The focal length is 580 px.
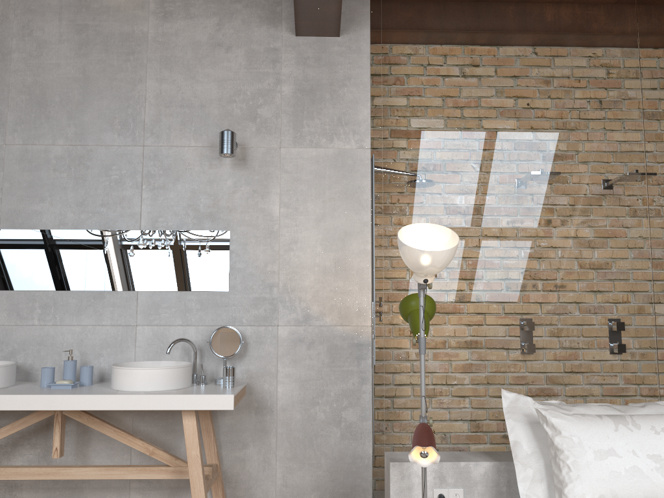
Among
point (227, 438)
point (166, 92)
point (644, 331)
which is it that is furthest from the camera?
point (166, 92)

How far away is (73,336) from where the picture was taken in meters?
3.50

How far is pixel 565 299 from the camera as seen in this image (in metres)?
2.98

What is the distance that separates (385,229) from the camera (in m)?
2.99

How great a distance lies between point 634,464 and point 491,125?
5.72 ft

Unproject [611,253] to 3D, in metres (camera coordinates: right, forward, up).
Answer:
(1.46, 3.01, -0.03)

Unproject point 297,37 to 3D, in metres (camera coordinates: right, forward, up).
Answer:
(-0.23, 3.76, 1.38)

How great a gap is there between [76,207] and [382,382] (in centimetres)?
229

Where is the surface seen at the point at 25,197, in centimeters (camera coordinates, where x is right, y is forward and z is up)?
(-191, 359, 32)

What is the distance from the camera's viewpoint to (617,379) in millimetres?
2939

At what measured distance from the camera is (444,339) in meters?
2.94

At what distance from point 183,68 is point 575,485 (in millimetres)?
3189

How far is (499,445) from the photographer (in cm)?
288

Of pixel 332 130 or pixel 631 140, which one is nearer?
pixel 631 140

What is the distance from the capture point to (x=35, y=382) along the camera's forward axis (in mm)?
3439

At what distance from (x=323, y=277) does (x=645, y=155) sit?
1929 mm

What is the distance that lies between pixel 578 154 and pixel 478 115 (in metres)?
0.57

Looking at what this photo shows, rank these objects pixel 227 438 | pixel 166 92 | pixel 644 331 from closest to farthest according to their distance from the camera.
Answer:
pixel 644 331
pixel 227 438
pixel 166 92

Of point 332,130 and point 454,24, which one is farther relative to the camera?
point 332,130

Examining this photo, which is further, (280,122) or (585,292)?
(280,122)

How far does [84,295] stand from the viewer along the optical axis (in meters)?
3.53

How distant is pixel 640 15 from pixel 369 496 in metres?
3.15

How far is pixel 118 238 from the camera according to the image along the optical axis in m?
3.57
